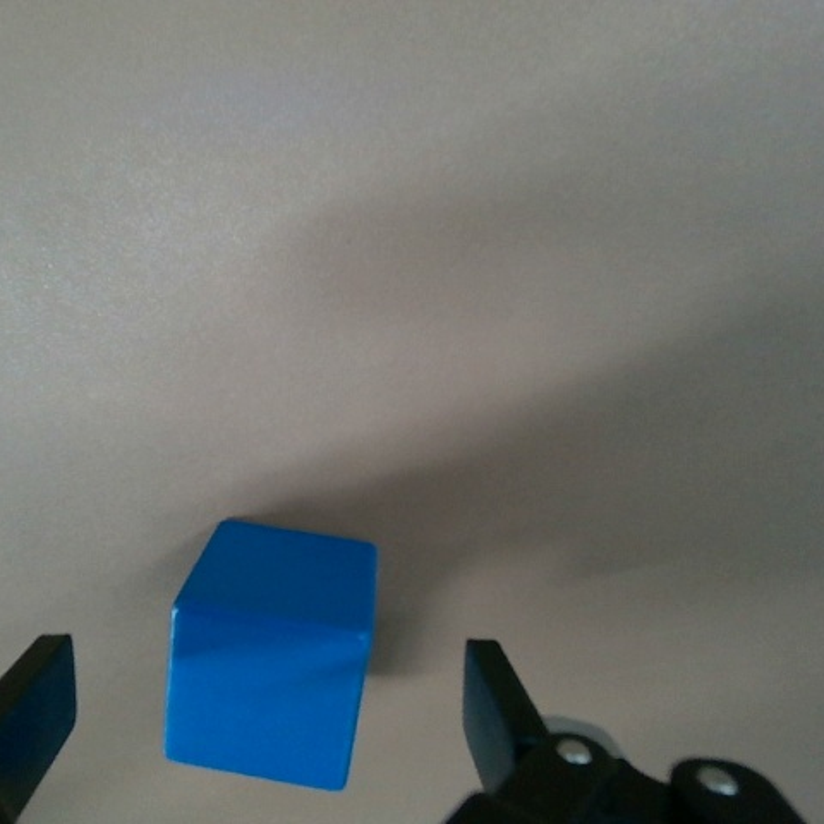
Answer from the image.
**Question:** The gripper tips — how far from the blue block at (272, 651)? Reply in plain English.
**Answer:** Straight-line range from the fingertips to the blue block at (272, 651): 0.005m.

